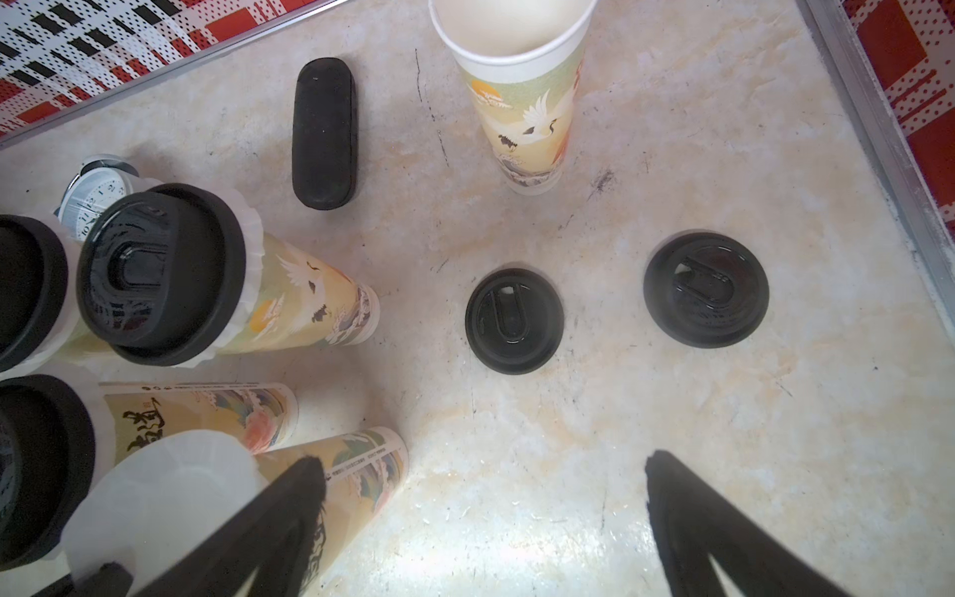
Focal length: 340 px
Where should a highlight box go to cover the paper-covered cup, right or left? left
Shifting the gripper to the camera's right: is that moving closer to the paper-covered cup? no
